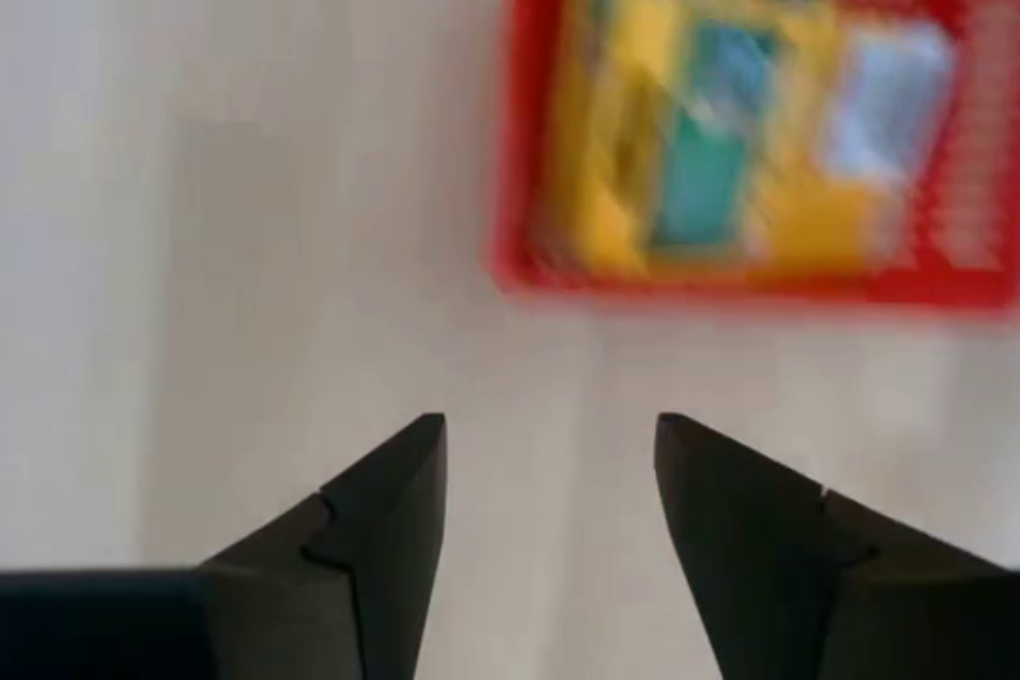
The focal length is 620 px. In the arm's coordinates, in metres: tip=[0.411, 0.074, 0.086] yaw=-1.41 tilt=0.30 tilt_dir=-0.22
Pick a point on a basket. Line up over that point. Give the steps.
Basket: at (951, 225)
Going straight down, the gripper lands at: (500, 370)
Error right in the image ≈ 0.141 m
Error up in the image ≈ 0.047 m
Image right, in the arm's axes = (cos(yaw), sin(yaw)) = (cos(-1.41), sin(-1.41)) = (0.160, -0.987)
Image up, in the arm's axes = (-sin(yaw), cos(yaw)) = (0.987, 0.160)
Move = error right · image right + error up · image up = 0.141 · (0.160, -0.987) + 0.047 · (0.987, 0.160) = (0.069, -0.132) m
New position = tip + move = (0.411, 0.074) + (0.069, -0.132) = (0.480, -0.058) m
Length of the move = √(0.069² + (-0.132)²) = 0.149 m
Lined up already (within 0.02 m)? 0.149 ≥ 0.02, so no
